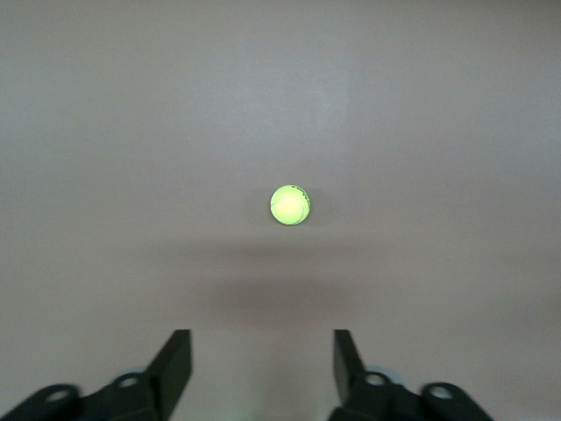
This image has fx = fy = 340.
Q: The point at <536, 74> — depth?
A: Roughly 51.9 cm
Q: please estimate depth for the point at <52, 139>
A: Roughly 54.1 cm
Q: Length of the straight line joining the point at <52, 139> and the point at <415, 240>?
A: Roughly 61.4 cm
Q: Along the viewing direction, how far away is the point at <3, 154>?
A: Roughly 54.4 cm
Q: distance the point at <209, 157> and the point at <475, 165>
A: Roughly 42.9 cm
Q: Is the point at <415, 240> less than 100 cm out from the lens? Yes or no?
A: Yes
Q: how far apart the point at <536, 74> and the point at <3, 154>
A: Roughly 85.0 cm
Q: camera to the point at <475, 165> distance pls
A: Roughly 54.3 cm
